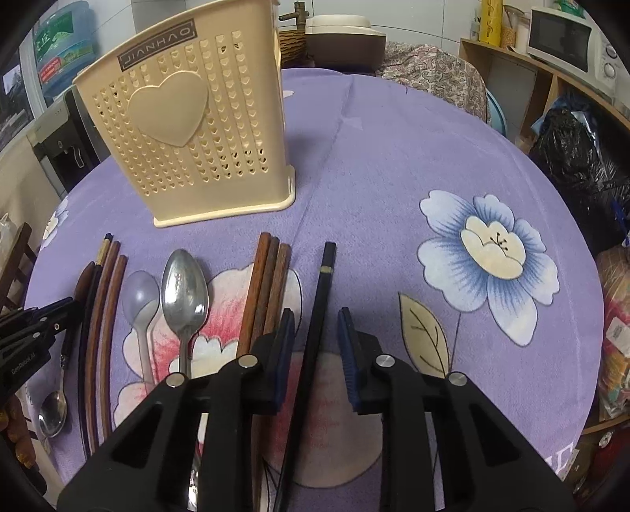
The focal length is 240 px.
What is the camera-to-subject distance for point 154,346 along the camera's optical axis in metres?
0.122

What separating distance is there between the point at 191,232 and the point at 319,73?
50.4 cm

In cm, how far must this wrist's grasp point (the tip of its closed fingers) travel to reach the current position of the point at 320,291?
1.8

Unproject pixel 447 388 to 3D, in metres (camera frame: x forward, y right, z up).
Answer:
(0.061, 0.042, -0.043)

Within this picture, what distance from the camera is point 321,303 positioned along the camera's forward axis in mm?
134

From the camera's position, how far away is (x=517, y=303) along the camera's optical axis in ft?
0.401

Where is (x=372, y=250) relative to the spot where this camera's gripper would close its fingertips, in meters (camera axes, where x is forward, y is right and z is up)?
(0.028, 0.036, 0.039)

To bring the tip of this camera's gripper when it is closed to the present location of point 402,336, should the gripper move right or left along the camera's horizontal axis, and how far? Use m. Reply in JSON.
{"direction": "right", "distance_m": 0.046}

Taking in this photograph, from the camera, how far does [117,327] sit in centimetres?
12.8

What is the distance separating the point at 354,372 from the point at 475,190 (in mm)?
209

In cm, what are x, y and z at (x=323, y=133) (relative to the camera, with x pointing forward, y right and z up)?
(26.1, 0.8, 14.3)

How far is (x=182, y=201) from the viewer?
0.560 ft

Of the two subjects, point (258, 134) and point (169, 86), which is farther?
point (258, 134)

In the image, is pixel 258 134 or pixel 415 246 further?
pixel 415 246

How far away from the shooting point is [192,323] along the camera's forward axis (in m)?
0.126

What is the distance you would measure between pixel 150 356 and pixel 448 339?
7.12 inches

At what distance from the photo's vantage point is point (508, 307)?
0.399 feet

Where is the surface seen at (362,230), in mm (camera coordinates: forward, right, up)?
(168, 32, 17)

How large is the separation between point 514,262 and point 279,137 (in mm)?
196

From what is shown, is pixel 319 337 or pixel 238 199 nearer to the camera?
pixel 319 337

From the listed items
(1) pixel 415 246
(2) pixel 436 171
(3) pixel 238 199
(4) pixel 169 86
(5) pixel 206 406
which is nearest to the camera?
(5) pixel 206 406

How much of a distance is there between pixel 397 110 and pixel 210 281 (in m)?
0.341

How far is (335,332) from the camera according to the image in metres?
0.126

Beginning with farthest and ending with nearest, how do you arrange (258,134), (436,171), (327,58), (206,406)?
(327,58)
(436,171)
(258,134)
(206,406)

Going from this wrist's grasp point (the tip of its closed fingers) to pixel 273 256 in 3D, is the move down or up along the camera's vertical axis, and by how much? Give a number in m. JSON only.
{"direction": "up", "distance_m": 0.035}

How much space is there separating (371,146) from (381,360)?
225 millimetres

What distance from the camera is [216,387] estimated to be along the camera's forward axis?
0.204ft
